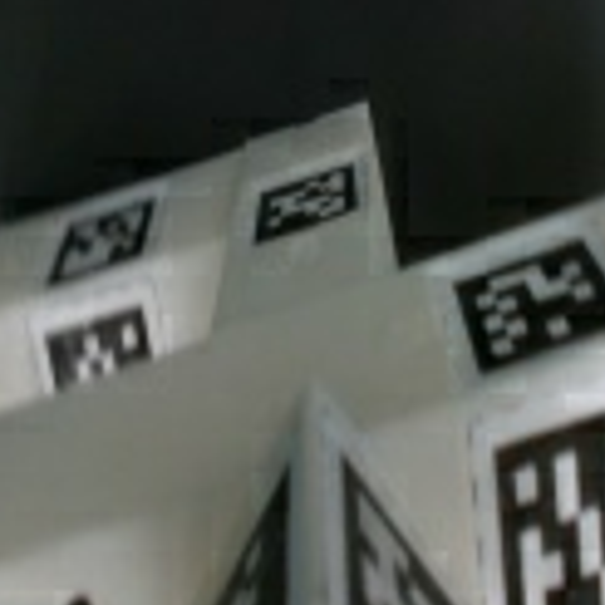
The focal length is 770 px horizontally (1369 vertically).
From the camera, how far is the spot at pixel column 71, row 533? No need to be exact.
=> 0.09 metres
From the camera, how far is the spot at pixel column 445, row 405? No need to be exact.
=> 0.09 metres
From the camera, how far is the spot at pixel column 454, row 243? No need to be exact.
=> 0.19 metres
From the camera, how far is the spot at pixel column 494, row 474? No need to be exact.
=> 0.09 metres
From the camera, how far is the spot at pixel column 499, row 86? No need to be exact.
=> 0.18 metres
